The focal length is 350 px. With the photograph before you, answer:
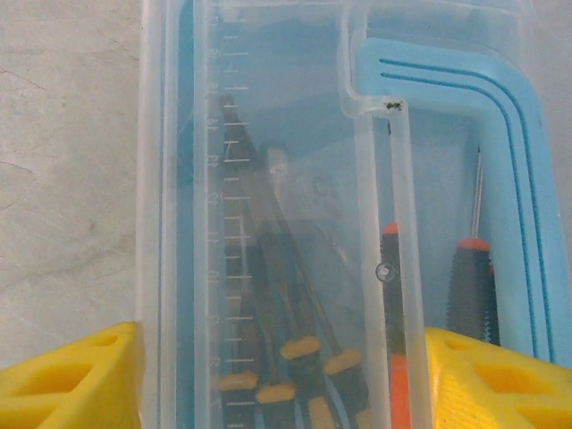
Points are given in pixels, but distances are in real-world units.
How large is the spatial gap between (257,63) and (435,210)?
3.72 inches

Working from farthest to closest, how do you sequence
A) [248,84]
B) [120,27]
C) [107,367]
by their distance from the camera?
[120,27], [248,84], [107,367]

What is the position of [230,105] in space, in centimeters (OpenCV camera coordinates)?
(-2.1, -4.4, 14.2)

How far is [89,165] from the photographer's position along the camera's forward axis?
20.7 cm

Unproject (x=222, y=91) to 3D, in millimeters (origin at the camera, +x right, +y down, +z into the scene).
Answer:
(-23, -50, 142)

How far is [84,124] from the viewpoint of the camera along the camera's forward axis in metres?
0.210

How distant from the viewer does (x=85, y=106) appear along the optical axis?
0.693 feet

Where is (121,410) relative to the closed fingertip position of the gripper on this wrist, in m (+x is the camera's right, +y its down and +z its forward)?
(-0.034, 0.006, -0.020)

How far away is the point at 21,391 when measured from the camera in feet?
0.210

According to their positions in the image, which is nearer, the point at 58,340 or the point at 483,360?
the point at 483,360

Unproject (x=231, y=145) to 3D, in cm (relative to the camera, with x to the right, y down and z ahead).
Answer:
(-1.9, -2.8, 13.9)

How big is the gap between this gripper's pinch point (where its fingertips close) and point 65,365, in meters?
0.050

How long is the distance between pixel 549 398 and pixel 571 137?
0.216 meters

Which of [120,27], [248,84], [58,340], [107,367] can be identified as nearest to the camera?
[107,367]

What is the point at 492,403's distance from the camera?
6.1cm

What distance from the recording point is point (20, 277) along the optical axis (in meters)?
0.200

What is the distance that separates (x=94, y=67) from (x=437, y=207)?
21.2cm

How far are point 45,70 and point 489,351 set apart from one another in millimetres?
263

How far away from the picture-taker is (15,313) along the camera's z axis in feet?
0.648

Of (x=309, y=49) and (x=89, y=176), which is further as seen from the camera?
(x=89, y=176)

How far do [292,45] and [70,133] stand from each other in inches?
5.79

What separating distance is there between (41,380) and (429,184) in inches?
5.41

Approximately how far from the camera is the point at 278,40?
14.8 cm

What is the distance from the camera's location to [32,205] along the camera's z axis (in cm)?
20.4

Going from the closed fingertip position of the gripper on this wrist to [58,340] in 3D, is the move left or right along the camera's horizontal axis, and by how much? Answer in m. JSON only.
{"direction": "left", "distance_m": 0.127}

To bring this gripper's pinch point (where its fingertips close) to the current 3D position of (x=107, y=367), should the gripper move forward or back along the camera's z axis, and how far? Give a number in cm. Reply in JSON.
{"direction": "back", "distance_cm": 2.3}

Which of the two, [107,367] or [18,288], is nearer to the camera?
[107,367]
